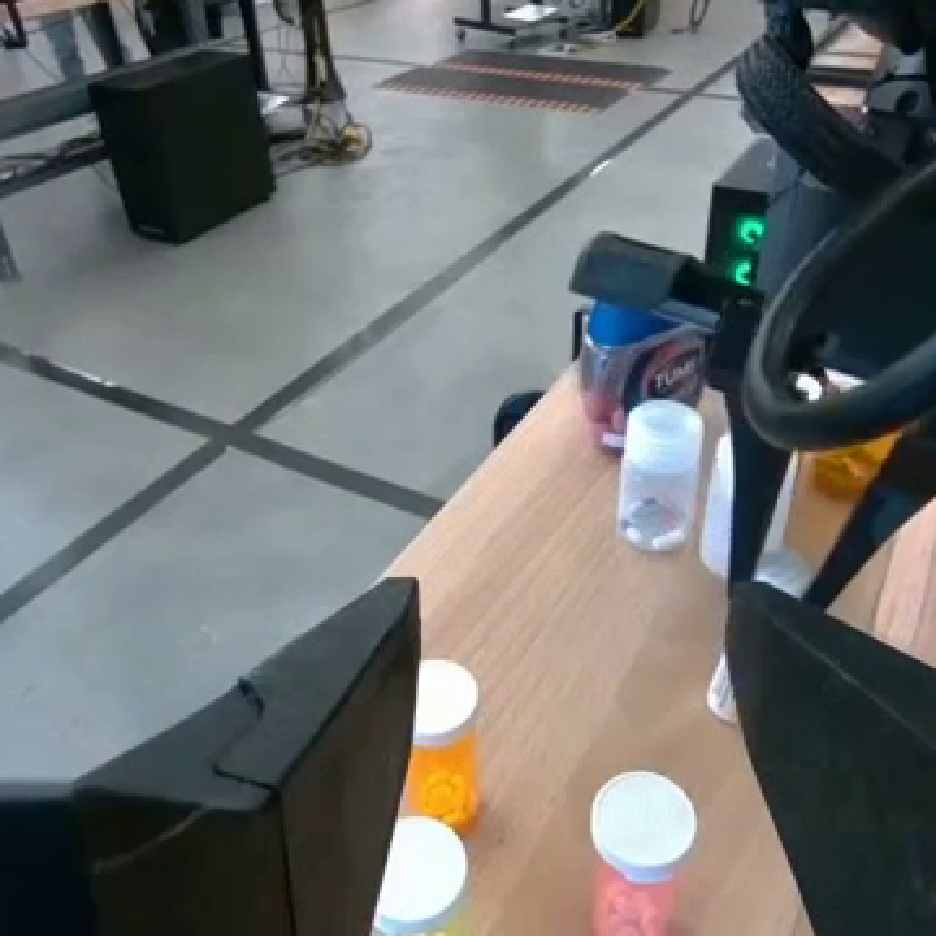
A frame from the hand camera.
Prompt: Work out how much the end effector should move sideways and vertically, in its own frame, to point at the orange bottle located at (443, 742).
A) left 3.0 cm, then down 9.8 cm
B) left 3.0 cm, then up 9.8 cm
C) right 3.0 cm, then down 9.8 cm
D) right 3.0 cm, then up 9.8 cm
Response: A) left 3.0 cm, then down 9.8 cm

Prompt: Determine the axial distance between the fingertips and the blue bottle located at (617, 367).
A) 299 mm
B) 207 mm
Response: A) 299 mm

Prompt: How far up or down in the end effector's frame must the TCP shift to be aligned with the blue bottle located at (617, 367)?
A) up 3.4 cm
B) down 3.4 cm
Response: B) down 3.4 cm

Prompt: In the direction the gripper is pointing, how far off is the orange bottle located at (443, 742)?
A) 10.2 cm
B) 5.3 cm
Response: A) 10.2 cm

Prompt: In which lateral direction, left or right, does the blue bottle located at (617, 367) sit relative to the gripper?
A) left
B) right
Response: B) right

